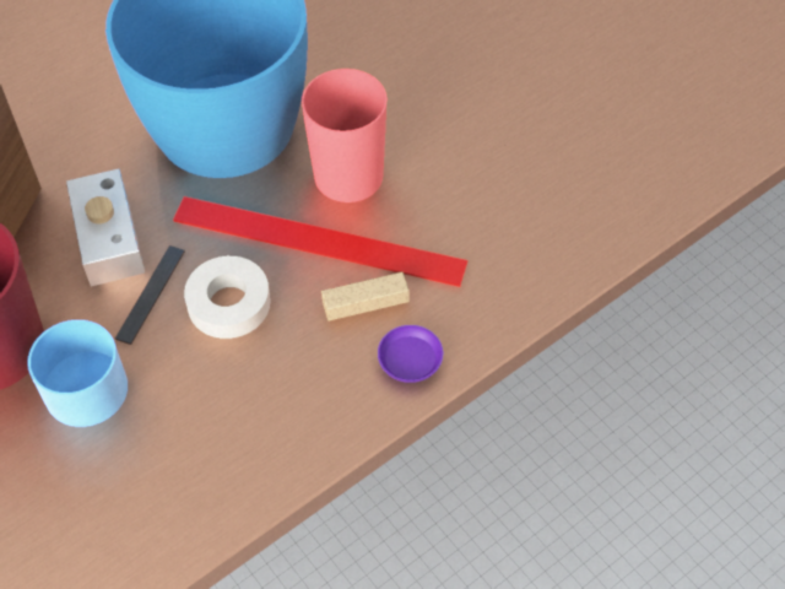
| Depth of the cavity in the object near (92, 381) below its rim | 4.4cm |
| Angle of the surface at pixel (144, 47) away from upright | 8° |
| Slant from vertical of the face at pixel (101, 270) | 0° |
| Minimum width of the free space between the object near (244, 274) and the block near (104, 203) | 4.5cm |
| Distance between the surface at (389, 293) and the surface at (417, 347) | 5.0cm |
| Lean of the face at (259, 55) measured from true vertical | 14° |
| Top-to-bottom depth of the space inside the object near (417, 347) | 0.8cm |
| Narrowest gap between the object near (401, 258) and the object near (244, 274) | 3.2cm |
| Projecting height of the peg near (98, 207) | 0.8cm |
